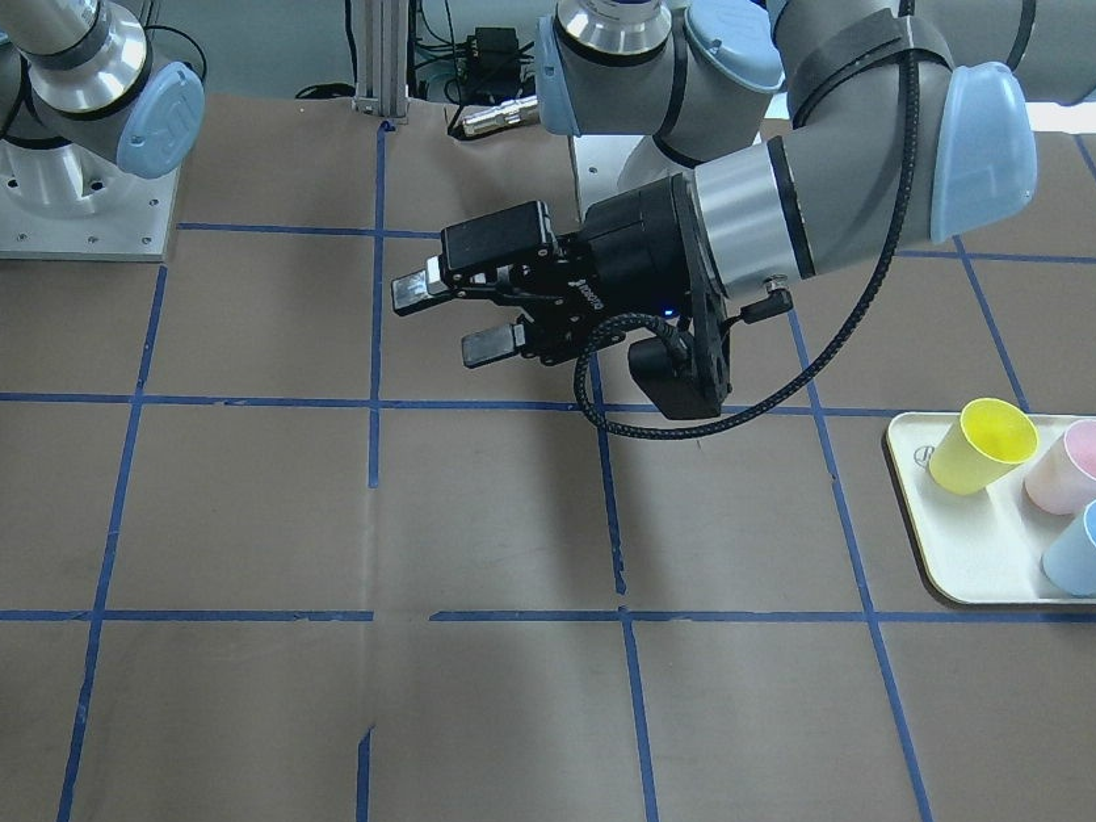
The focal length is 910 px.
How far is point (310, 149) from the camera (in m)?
1.157
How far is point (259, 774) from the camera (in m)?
0.774
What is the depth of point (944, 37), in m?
0.469
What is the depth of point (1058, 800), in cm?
79.5
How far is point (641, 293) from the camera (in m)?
0.492
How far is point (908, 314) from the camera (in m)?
1.062
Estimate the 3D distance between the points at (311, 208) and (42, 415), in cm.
39.9
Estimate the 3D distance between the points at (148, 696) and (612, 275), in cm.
55.6
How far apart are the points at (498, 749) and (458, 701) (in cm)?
5.3
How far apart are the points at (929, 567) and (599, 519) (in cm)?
32.5
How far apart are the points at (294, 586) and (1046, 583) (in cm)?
73.1
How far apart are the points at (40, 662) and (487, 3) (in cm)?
216.7
